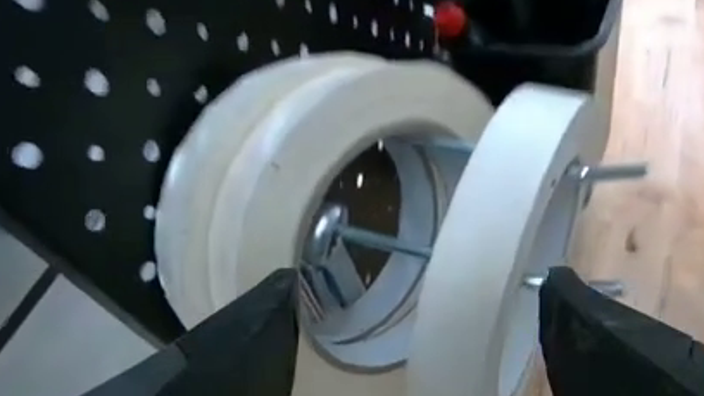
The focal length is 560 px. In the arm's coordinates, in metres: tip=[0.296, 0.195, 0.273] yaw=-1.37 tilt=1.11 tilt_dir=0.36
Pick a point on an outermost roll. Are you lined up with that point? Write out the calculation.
Outermost roll: pixel (508, 273)
Where the gripper would land if it went straight down: (457, 370)
Gap right in the picture: about 0.017 m
Gap up in the picture: about 0.016 m
Picture right, in the arm's axes = (cos(yaw), sin(yaw)) = (cos(-1.37), sin(-1.37)) = (0.199, -0.980)
Picture up, in the arm's axes = (-sin(yaw), cos(yaw)) = (0.980, 0.199)
Move = gap right * picture right + gap up * picture up = 0.017 * (0.199, -0.980) + 0.016 * (0.980, 0.199) = (0.019, -0.013) m
Target = tip + move = (0.296, 0.195) + (0.019, -0.013) = (0.315, 0.182) m
Length of the move = sqrt(0.019^2 + (-0.013)^2) = 0.023 m
Lined up (within 0.02 m)? 0.023 >= 0.02, so no
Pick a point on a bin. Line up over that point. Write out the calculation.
Bin: pixel (549, 12)
Where the gripper would land if it went straight down: (457, 370)
Gap right in the picture: about 0.069 m
Gap up in the picture: about 0.251 m
Picture right, in the arm's axes = (cos(yaw), sin(yaw)) = (cos(-1.37), sin(-1.37)) = (0.199, -0.980)
Picture up, in the arm's axes = (-sin(yaw), cos(yaw)) = (0.980, 0.199)
Move = gap right * picture right + gap up * picture up = 0.069 * (0.199, -0.980) + 0.251 * (0.980, 0.199) = (0.260, -0.018) m
Target = tip + move = (0.296, 0.195) + (0.260, -0.018) = (0.556, 0.177) m
Length of the move = sqrt(0.260^2 + (-0.018)^2) = 0.261 m
Lined up before the move (within 0.02 m)? 0.261 >= 0.02, so no
